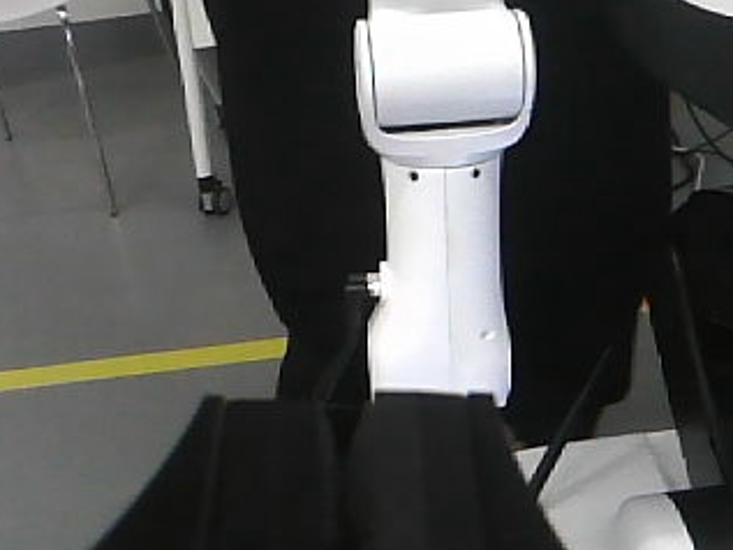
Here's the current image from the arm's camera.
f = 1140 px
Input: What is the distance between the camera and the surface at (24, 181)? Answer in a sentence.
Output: The camera sees the surface at (24, 181) at a depth of 2.89 m.
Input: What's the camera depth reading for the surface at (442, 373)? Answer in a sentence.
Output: In this image, the depth of the surface at (442, 373) is roughly 0.70 m.
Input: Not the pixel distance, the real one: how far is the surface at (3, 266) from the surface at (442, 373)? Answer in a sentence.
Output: The segment joining the surface at (3, 266) and the surface at (442, 373) has a length of 1.97 m.
